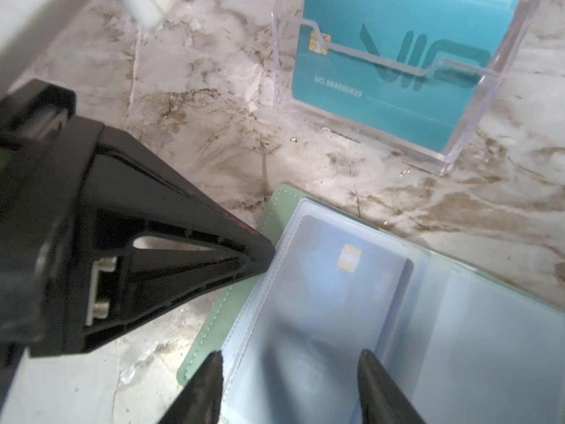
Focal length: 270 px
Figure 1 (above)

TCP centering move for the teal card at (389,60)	Right 1.7 inches / up 3.6 inches
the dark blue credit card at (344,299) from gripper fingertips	1.5 inches
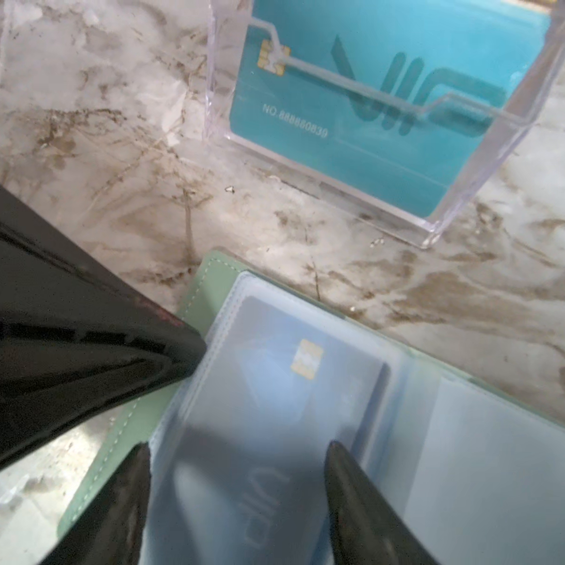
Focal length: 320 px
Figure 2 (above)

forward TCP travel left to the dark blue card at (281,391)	0.6 inches
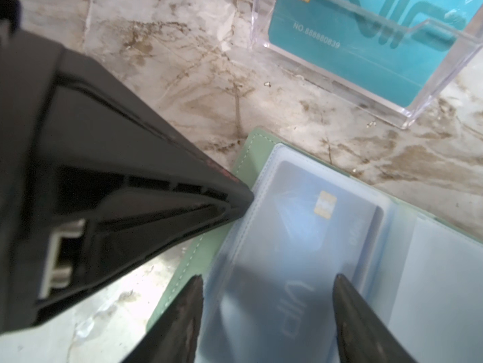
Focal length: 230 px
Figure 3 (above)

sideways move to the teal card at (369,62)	Right 2.1 inches
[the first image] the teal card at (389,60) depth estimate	4.4 inches
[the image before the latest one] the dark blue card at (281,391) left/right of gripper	Right
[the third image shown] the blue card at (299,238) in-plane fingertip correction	Right 0.6 inches / up 0.4 inches
